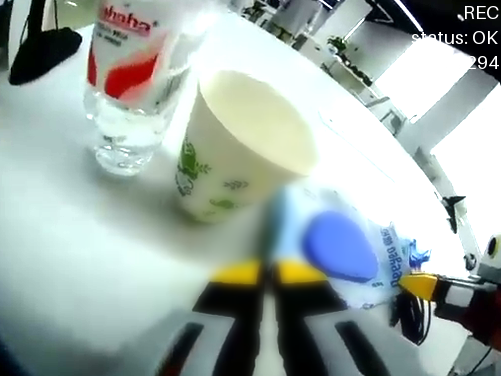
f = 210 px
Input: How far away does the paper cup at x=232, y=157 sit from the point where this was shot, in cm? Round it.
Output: Close to 9 centimetres.
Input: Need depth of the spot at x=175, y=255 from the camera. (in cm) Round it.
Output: That's 12 centimetres.
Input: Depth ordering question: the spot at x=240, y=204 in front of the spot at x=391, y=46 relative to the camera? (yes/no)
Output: yes
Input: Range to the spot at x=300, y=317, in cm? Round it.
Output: Close to 6 centimetres.
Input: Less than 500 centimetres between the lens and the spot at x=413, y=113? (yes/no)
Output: yes
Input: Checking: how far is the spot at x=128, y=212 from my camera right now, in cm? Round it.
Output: The spot at x=128, y=212 sits about 12 centimetres away.
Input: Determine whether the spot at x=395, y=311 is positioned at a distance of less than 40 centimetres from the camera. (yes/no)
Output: yes
